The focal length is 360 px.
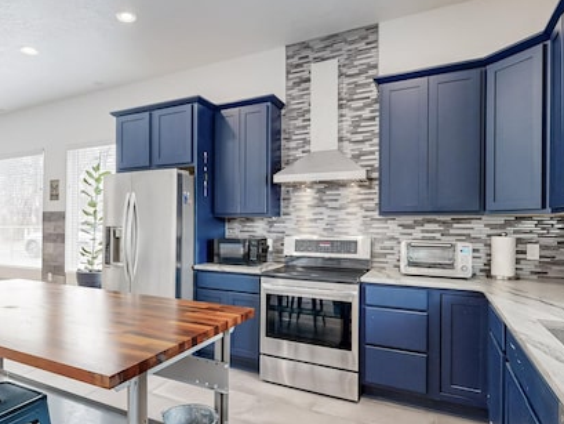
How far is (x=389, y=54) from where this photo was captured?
3.27 meters

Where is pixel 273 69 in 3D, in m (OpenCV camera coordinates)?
(-0.08, -1.45, 3.78)

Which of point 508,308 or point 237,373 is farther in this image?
point 237,373

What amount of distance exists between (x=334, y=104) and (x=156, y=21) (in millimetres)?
1737

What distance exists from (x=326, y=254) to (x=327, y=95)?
1.49m

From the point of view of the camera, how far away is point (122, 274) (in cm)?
352

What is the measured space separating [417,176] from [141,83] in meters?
3.61

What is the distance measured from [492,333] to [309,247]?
5.56 ft

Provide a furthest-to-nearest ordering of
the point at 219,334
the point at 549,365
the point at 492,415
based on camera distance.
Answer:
the point at 492,415
the point at 219,334
the point at 549,365

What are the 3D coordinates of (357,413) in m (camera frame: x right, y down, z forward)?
(0.53, 1.41, 2.48)

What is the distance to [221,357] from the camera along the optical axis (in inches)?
64.6

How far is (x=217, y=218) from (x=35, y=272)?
11.3ft

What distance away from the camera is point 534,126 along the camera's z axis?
230 cm

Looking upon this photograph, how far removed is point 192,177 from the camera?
3.54 metres

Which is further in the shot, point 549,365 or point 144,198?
point 144,198

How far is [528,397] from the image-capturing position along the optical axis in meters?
1.25

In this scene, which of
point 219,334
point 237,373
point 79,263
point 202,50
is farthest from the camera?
point 79,263

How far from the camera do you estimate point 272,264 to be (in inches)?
138

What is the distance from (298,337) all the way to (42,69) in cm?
414

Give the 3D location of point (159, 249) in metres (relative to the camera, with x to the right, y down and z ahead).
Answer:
(-1.13, 0.35, 3.35)

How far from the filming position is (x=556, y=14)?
6.66 ft

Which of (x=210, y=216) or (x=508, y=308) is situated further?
(x=210, y=216)

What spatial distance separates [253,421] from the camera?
237 cm
